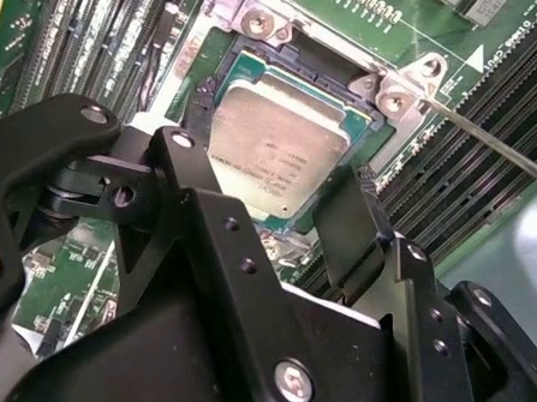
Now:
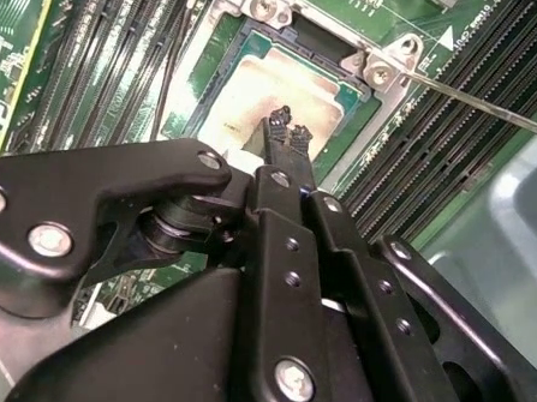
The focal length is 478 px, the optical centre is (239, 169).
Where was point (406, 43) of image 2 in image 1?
[428, 64]
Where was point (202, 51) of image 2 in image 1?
[187, 69]
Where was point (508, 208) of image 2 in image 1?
[536, 249]
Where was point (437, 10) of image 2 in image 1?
[467, 26]
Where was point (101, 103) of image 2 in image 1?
hidden
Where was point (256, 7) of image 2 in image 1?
[249, 23]
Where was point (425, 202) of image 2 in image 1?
[441, 235]
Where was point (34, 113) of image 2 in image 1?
out of view
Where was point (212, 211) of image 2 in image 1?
moved
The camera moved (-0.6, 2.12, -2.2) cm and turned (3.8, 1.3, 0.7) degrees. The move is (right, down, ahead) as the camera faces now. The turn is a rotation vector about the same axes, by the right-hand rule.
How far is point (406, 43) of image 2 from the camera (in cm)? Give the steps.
Same point in image 1: (428, 64)
Lens distortion: small
With the camera's turn undone = (428, 64) rotated by (-3.8, -1.3, -0.7) degrees = (412, 95)
Parallax in y = 95 - 43 = 52 px
Pixels from centre = 95 - 169 = -74 px
Depth = (focal length * move down - pixels from centre * move ahead) / parallax = (478 * 2.12 - (-74) * (-2.2)) / 52 = (1013.36 - 162.8) / 52 = 850.56 / 52 = 16.4 cm
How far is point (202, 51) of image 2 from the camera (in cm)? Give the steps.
Same point in image 1: (187, 69)
Lens distortion: small
With the camera's turn undone = (187, 69) rotated by (-3.8, -1.3, -0.7) degrees = (176, 102)
Parallax in y = 102 - 51 = 51 px
Pixels from centre = 102 - 169 = -67 px
Depth = (focal length * move down - pixels from centre * move ahead) / parallax = (478 * 2.12 - (-67) * (-2.2)) / 51 = (1013.36 - 147.4) / 51 = 865.96 / 51 = 17.0 cm
